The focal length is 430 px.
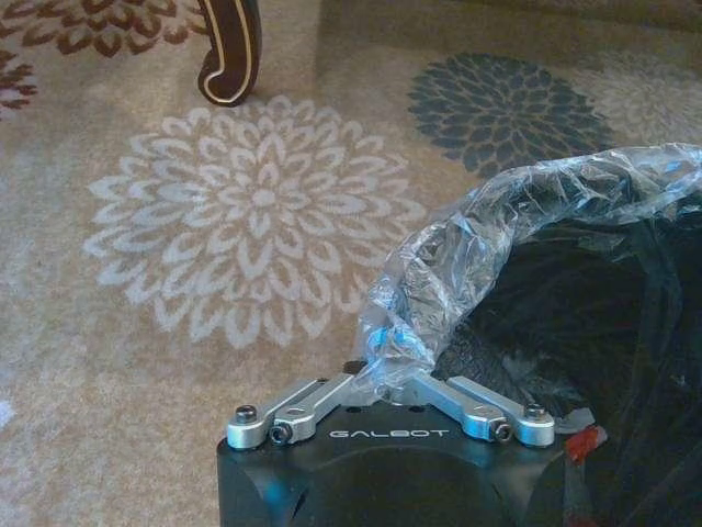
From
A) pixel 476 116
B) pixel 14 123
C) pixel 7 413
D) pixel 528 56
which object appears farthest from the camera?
pixel 528 56

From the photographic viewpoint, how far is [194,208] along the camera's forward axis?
583 millimetres

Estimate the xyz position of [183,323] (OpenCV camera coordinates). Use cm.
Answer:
(-19.5, 6.1, 49.5)

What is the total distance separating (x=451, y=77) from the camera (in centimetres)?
81.8

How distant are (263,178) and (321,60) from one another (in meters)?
0.313

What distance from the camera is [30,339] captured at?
0.464 m

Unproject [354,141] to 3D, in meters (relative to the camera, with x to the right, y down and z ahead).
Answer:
(0.003, -0.206, 0.692)

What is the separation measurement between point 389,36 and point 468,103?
232 mm

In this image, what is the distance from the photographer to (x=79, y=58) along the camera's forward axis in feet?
2.347

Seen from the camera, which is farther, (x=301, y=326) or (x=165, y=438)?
(x=301, y=326)

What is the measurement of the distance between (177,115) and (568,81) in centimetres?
74.3

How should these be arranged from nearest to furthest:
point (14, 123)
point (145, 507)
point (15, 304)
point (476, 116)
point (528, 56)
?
point (145, 507) → point (15, 304) → point (14, 123) → point (476, 116) → point (528, 56)

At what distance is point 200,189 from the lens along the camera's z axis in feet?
1.974

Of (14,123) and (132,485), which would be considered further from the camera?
(14,123)

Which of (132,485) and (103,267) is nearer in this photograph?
(132,485)

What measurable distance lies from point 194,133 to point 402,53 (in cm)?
44.0

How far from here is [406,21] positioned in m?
0.904

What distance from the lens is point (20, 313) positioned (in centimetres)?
47.8

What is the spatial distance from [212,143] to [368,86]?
0.986ft

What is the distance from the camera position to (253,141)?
0.664 meters

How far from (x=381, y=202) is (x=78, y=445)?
18.10 inches

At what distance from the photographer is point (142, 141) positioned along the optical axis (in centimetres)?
63.5

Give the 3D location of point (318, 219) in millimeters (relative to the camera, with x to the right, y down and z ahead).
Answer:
(-48, -70, 599)
